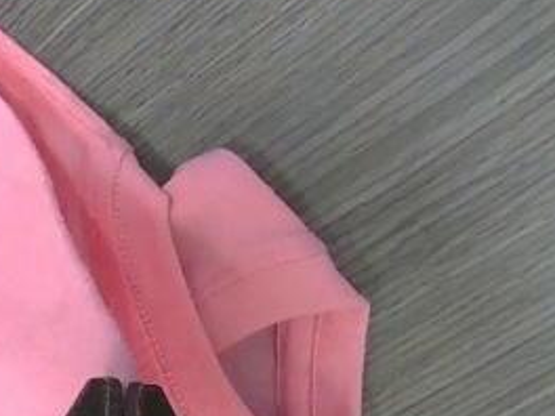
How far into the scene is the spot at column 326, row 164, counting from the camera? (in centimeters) 22.2 cm
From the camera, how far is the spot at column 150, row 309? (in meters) 0.213 m
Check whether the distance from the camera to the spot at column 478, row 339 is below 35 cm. Yes
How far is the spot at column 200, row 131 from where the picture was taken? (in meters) 0.230 m
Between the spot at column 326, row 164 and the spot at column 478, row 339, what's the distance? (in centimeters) 5.8 cm
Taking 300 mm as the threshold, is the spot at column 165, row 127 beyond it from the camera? No
